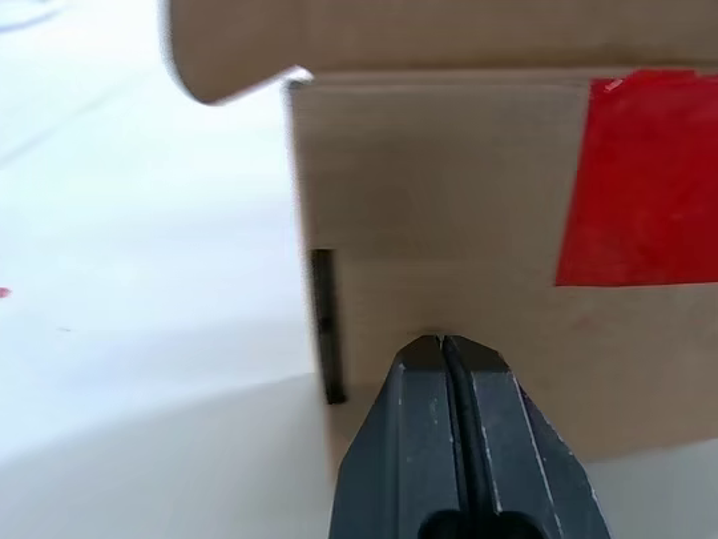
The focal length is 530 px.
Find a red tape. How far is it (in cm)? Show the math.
Location: (674, 175)
Opposite edges: (682, 71), (682, 284)
Apparent span = 284 - 71 = 213 px
True span ≈ 3.7 cm
Distance from the camera = focal length × true span / apparent span = 530 × 3.7 / 213 = 9.2 cm
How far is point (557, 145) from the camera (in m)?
0.08
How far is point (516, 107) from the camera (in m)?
0.08
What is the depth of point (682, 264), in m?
0.10
